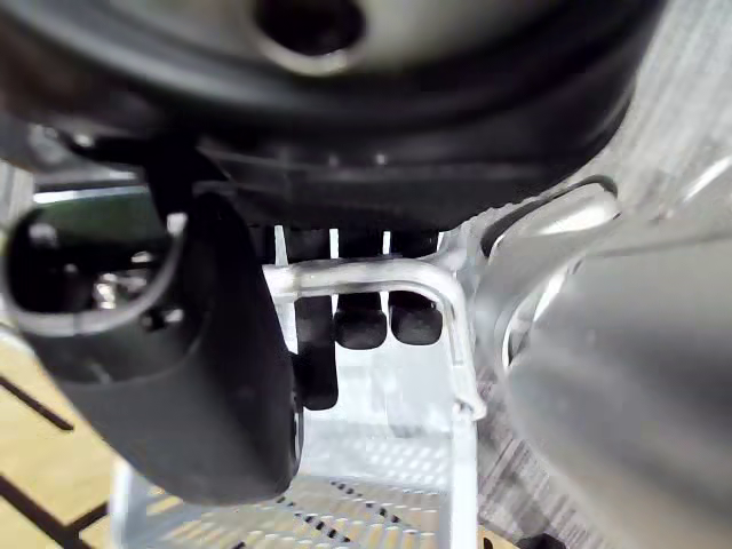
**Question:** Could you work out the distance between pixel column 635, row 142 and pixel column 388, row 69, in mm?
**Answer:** My estimate is 685 millimetres.

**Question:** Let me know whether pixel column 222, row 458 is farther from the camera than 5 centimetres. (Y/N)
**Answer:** Y.

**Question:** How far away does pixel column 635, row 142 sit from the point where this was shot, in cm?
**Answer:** It's about 54.7 centimetres away.

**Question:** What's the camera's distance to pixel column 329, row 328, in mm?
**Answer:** Around 112 millimetres.

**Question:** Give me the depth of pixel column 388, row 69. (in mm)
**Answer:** Its depth is about 40 millimetres.

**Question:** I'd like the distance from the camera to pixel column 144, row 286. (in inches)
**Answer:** That's 1.7 inches.

